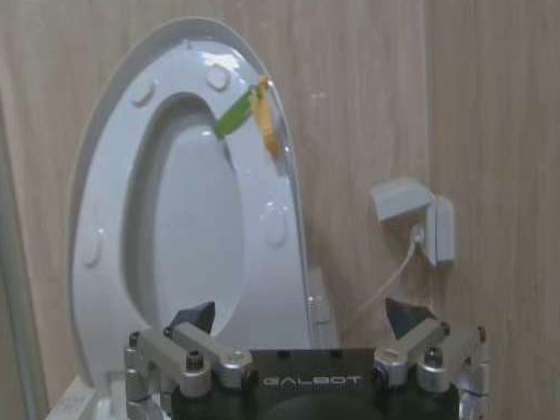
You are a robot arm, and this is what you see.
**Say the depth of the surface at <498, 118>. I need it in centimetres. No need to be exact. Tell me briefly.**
Close to 58 cm.

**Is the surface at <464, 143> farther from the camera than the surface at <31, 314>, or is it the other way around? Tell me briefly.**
The surface at <31, 314> is deeper.

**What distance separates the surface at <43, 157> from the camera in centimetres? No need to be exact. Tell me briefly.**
Around 93 cm.

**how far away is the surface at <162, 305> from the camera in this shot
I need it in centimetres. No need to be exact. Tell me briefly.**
It's about 63 cm away.

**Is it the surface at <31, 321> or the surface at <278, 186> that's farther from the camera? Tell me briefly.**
The surface at <31, 321> is farther.

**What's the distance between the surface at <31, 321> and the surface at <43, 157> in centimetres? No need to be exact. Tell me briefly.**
Straight line: 34 cm.

